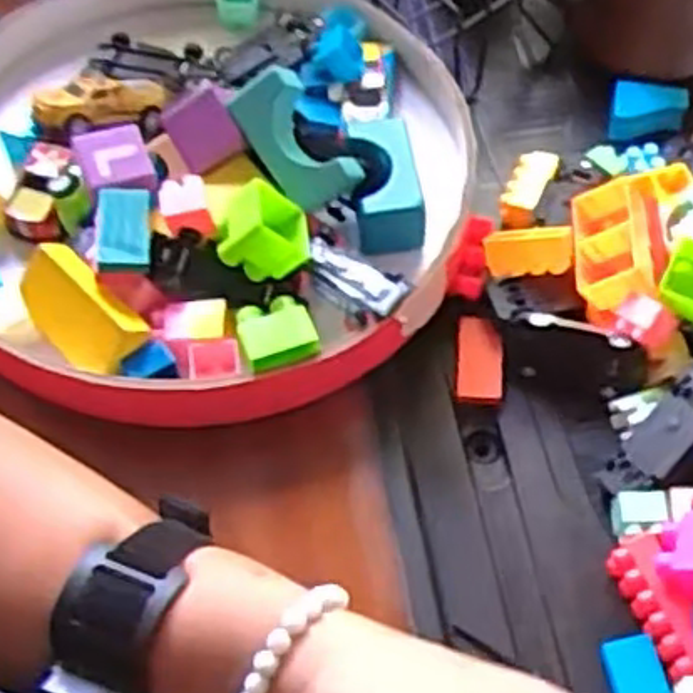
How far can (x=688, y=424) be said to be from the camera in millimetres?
436

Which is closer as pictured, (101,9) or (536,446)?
(536,446)

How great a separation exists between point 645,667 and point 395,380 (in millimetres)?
161

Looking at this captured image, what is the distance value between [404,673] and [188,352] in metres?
0.178

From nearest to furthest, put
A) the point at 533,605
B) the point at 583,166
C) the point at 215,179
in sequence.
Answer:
the point at 533,605
the point at 215,179
the point at 583,166

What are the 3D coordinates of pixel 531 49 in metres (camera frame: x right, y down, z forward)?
(0.110, -0.176, 0.605)

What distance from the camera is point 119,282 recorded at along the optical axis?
43.7 cm

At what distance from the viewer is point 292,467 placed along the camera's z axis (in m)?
0.449

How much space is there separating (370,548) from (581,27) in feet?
1.085

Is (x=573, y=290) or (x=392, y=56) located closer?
(x=573, y=290)

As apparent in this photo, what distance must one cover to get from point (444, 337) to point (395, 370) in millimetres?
36

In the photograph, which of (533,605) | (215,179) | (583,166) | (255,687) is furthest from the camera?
(583,166)

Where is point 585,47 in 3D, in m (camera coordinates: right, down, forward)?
(0.137, -0.171, 0.583)

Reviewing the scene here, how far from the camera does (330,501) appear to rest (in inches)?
17.35

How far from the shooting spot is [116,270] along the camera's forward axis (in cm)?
43.3

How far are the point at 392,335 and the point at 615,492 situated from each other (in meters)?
0.119

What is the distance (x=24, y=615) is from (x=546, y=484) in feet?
0.743

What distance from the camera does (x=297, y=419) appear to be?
45.6cm

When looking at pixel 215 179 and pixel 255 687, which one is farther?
pixel 215 179

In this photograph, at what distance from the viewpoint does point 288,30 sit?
53.6cm

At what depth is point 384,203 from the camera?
0.464m

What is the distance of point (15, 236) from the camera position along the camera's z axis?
19.15 inches

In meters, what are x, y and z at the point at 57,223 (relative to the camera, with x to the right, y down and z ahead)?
(-0.128, -0.055, 0.474)
